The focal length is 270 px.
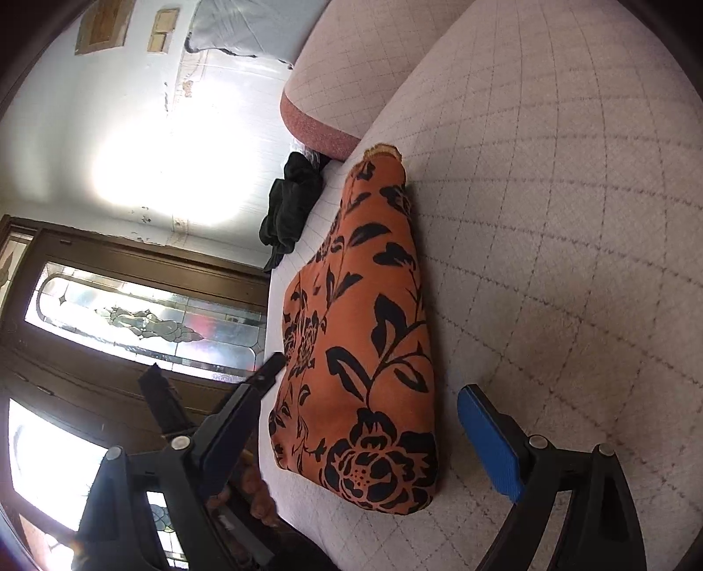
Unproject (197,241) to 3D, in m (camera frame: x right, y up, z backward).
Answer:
(-0.842, 0.357, -1.221)

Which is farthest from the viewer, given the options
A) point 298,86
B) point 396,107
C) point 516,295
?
point 298,86

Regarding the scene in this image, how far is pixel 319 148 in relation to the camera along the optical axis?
0.56 meters

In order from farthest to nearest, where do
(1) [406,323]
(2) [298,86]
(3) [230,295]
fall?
(3) [230,295], (2) [298,86], (1) [406,323]

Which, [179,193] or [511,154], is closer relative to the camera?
[511,154]

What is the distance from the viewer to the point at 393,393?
13.8 centimetres

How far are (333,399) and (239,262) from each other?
1.33m

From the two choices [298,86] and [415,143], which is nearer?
[415,143]

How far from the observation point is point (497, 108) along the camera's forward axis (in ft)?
0.50

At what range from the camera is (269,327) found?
0.81m

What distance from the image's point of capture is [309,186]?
0.57 m

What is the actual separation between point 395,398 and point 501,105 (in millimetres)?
233

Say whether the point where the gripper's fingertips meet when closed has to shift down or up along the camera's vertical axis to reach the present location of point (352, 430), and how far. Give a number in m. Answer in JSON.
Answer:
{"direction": "down", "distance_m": 0.034}

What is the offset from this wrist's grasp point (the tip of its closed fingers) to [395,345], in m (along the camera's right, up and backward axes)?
(0.021, 0.016, -0.018)

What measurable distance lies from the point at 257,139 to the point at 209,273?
2.367 feet

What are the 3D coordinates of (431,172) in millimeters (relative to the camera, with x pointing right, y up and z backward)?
(71, 129, -225)

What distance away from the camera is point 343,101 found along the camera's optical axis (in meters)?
0.43

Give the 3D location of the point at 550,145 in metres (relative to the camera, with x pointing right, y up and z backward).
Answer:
(0.119, 0.100, -0.110)

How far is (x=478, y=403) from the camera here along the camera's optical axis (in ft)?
0.30

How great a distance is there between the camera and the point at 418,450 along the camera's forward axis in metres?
0.12

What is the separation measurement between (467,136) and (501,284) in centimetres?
14.3

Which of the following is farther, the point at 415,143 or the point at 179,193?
the point at 179,193

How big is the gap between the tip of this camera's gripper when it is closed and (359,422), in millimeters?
33

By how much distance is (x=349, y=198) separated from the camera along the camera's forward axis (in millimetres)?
215

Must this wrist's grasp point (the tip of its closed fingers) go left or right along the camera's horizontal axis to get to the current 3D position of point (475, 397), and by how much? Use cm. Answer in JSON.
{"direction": "right", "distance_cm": 4.6}

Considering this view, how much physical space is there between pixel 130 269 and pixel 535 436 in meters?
1.53

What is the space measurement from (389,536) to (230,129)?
110.9 cm
